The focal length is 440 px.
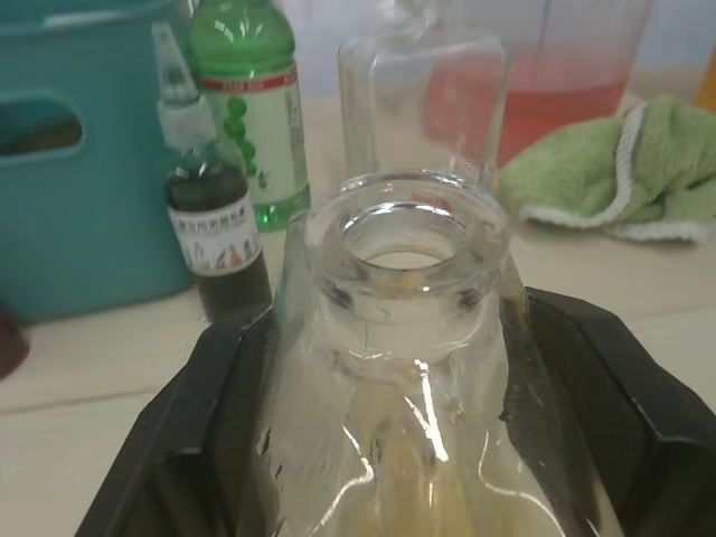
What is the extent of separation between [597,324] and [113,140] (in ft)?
0.650

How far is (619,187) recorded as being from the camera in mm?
272

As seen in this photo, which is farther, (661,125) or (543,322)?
(661,125)

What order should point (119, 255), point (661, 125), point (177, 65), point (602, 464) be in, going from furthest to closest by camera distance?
point (661, 125), point (119, 255), point (177, 65), point (602, 464)

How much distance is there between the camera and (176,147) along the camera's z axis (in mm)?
184

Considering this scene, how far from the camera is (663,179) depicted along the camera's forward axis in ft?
0.889

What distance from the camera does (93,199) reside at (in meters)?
0.203

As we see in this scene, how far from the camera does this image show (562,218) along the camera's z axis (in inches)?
10.65

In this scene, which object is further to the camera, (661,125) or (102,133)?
(661,125)

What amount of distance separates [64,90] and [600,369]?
0.210 metres

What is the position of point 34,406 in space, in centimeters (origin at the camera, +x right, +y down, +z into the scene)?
(-15.2, 6.5, 20.5)

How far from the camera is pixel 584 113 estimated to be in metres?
0.329

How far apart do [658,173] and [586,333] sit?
0.865ft

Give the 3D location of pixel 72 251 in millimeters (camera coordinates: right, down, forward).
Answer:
(-141, -8, 216)

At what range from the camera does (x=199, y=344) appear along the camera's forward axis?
0.071 m

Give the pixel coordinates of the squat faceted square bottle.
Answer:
(411, 337)

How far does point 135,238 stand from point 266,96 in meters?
0.114

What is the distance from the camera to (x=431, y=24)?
0.797 feet
